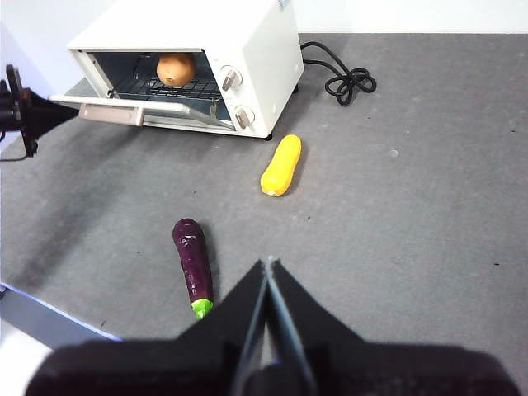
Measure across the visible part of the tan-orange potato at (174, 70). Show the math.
Real size ≈ 6.3 cm
Edge pixels: (156, 70), (194, 70)
Size in pixels = 194 - 156 = 38 px
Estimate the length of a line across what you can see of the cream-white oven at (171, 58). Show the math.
Real size ≈ 43.2 cm
Edge pixels: (68, 48), (302, 72)
Size in pixels = √((302 - 68)² + (72 - 48)²) = 235 px
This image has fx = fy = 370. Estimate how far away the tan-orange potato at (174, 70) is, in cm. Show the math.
Distance = focal length · real size / size in pixels = 370 · 6.3 / 38 = 61.3 cm
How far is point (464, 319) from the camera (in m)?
0.430
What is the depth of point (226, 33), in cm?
55.7
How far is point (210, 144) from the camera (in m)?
0.727
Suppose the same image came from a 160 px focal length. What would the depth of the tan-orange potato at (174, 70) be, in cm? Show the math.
Distance = focal length · real size / size in pixels = 160 · 6.3 / 38 = 26.5 cm
